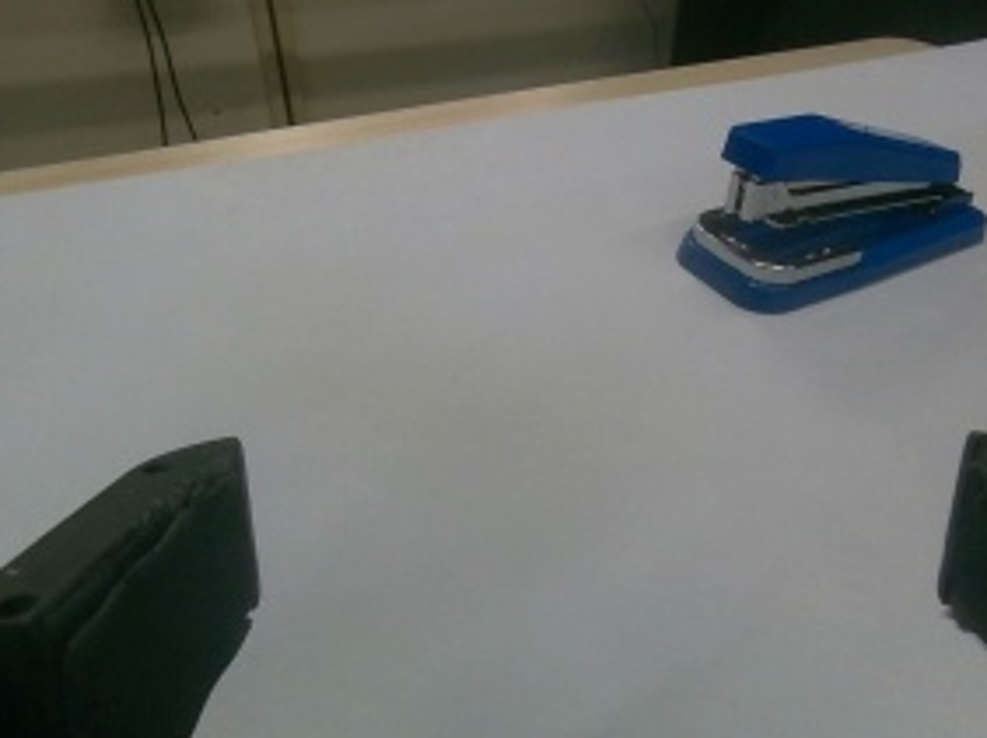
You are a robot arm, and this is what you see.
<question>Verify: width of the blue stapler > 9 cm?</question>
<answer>Nope.</answer>
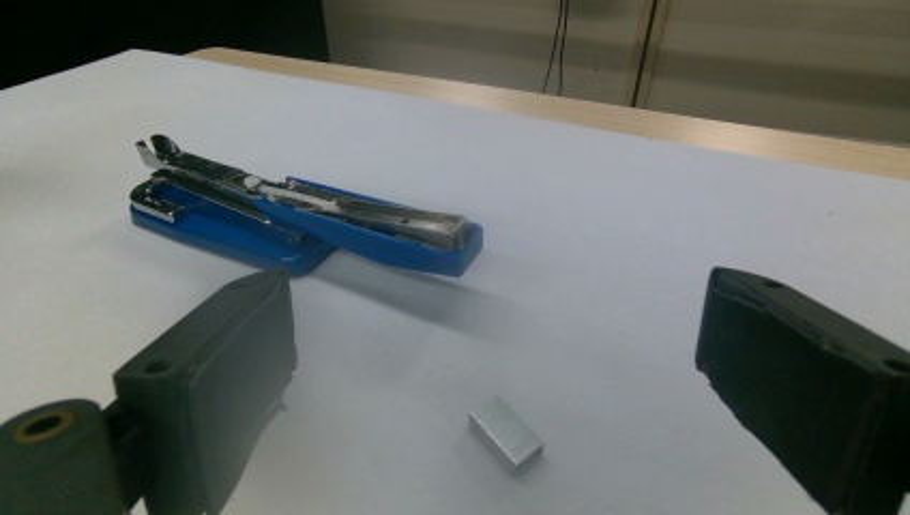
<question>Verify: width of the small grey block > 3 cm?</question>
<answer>Nope.</answer>
